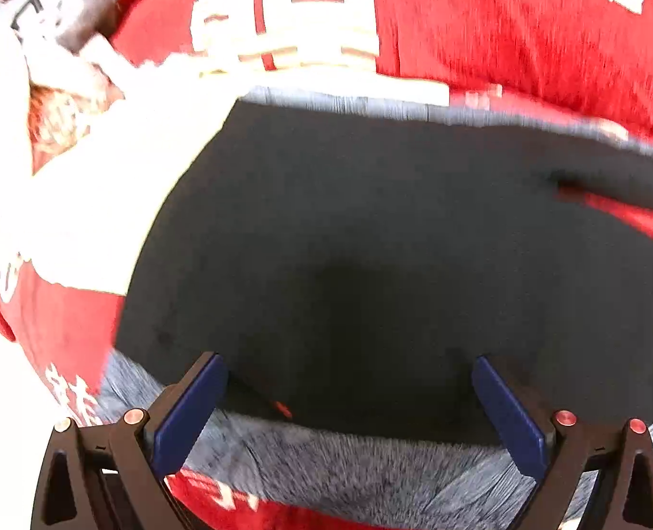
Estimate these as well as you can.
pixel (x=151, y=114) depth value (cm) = 33.0
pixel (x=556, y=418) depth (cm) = 5.9
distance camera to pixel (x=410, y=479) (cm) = 11.0
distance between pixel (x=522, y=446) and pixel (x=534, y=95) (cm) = 44.5
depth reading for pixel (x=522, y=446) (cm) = 6.3
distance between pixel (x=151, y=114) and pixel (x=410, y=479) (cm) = 48.4
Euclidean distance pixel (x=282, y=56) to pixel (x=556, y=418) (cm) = 49.8
